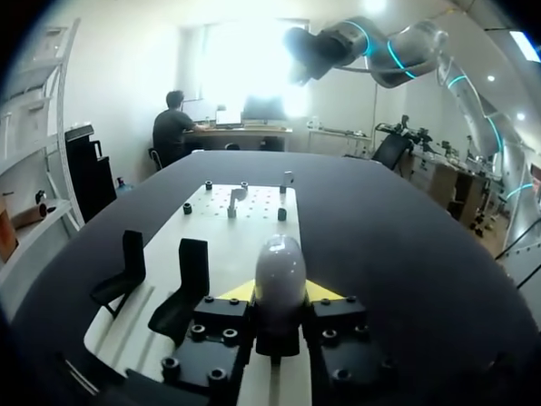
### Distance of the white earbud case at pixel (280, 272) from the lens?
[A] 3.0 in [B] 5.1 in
A

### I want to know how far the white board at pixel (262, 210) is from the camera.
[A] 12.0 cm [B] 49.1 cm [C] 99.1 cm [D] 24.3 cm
D

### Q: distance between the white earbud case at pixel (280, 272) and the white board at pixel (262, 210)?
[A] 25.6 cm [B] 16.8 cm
B

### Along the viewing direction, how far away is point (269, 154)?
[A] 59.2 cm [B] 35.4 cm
A

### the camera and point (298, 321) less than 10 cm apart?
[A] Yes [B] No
A

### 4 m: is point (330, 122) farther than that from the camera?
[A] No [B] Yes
A

